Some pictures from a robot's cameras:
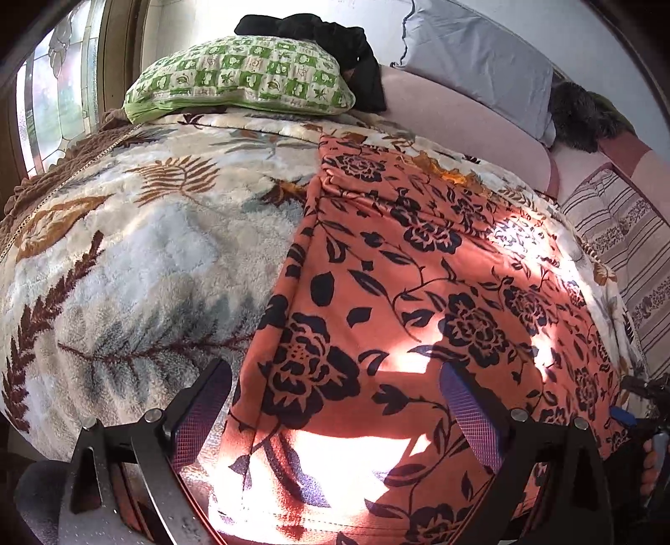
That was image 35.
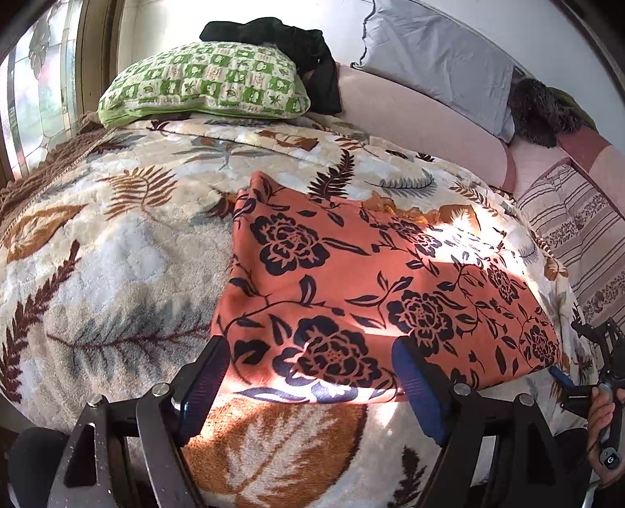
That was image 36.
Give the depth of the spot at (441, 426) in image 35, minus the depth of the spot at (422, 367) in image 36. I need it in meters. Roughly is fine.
0.04 m

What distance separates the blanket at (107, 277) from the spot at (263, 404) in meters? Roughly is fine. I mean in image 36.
0.18 m

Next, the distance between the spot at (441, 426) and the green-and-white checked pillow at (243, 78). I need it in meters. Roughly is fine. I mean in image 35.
0.58 m

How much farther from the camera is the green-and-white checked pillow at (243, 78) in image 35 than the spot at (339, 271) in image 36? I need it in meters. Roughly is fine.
0.12 m

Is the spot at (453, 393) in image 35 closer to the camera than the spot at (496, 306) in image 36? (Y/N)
Y

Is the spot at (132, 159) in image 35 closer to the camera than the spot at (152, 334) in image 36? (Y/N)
N

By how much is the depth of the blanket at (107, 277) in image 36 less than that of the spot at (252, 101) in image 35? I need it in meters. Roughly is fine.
0.22 m

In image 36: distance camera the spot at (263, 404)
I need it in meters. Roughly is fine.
0.15 m

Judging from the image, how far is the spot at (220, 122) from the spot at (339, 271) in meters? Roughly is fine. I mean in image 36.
0.45 m

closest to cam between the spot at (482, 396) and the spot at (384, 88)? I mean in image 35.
the spot at (482, 396)

